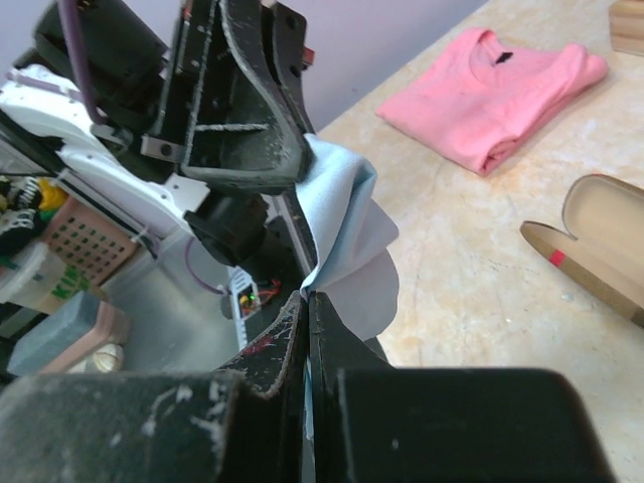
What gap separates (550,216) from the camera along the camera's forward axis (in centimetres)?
38.0

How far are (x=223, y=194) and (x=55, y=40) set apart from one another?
23.9 cm

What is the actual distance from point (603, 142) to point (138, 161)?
0.44m

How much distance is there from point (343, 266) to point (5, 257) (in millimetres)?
782

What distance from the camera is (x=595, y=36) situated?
48.4 cm

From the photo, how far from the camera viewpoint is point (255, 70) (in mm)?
175

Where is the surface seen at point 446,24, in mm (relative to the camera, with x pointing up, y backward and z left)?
(410, -726, -231)

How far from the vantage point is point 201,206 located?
0.45 metres

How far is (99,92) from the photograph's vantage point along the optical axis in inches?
10.11

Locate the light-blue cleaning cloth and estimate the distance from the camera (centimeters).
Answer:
(347, 226), 14.4 centimeters

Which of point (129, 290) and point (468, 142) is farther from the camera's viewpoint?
point (129, 290)

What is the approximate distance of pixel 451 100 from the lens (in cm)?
53.1

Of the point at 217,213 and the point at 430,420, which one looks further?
the point at 217,213

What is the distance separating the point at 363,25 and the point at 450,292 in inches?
20.89

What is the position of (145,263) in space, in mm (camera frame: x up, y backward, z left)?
(-38, -815, 366)

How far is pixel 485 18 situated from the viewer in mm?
642

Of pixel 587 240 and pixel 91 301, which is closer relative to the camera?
pixel 587 240

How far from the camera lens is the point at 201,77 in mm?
194
